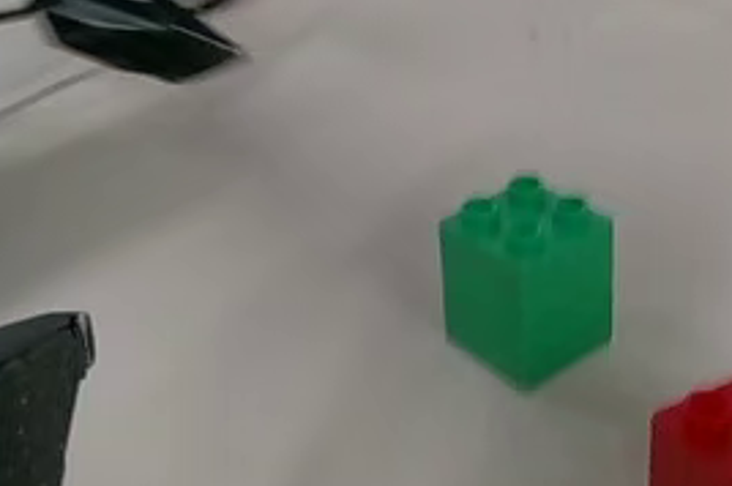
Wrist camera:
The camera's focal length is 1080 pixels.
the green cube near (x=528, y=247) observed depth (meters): 0.257
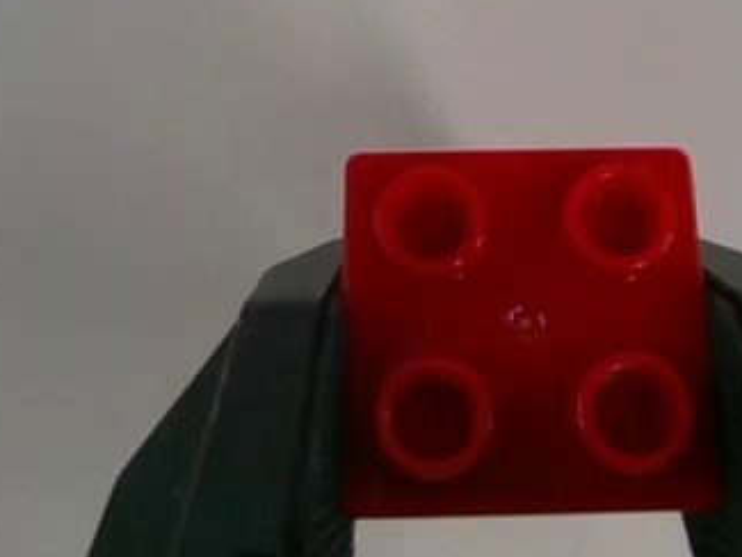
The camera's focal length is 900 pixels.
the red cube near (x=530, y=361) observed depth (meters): 0.076
